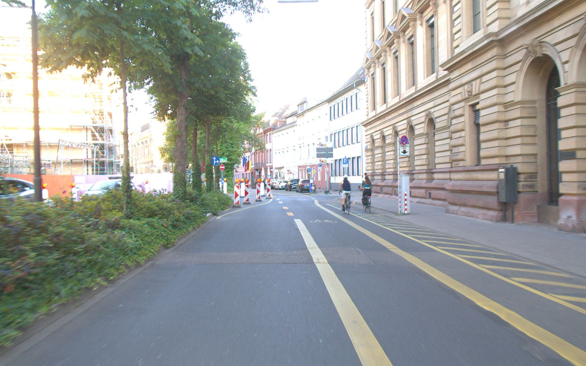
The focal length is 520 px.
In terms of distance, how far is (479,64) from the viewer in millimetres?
17962

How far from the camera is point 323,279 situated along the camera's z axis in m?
7.74

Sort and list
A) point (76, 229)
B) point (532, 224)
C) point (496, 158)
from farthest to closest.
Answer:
point (496, 158) → point (532, 224) → point (76, 229)

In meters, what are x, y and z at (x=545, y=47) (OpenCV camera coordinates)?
(7.04, -3.60, 14.25)

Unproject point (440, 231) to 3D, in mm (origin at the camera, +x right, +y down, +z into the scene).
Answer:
(4421, 1384, 15442)

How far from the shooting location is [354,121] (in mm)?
58026

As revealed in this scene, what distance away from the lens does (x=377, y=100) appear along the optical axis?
38709mm

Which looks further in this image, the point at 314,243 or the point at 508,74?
the point at 508,74

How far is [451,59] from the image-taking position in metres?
19.8

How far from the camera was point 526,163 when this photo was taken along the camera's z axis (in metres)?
15.6

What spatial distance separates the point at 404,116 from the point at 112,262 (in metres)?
25.3

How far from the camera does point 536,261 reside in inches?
383

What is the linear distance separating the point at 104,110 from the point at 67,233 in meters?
62.7

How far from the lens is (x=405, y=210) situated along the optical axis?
2174cm

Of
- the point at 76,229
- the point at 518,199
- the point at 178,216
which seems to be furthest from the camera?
the point at 518,199

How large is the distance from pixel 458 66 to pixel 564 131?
709 centimetres

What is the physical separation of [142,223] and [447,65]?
46.7ft

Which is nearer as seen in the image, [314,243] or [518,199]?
[314,243]

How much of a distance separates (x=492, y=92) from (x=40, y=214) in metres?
14.7

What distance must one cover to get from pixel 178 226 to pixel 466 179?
1122 centimetres

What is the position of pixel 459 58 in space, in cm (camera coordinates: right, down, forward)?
(621, -443, 1912)

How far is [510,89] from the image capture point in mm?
16110

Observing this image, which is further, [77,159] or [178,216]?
[77,159]
